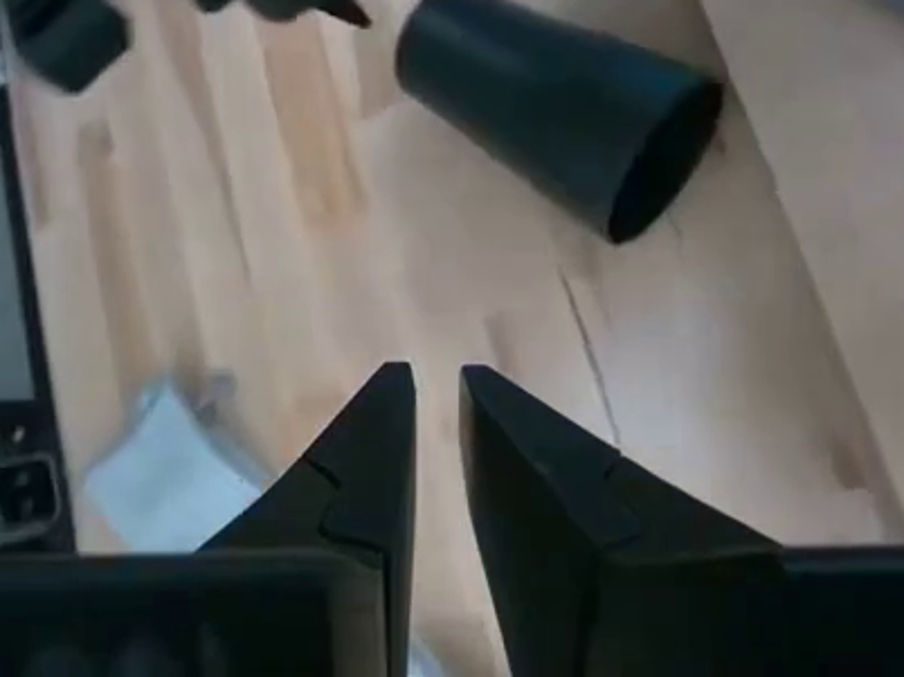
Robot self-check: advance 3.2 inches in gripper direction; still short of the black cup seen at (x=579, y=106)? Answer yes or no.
yes
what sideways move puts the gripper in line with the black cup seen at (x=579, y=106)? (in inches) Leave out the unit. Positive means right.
2.6
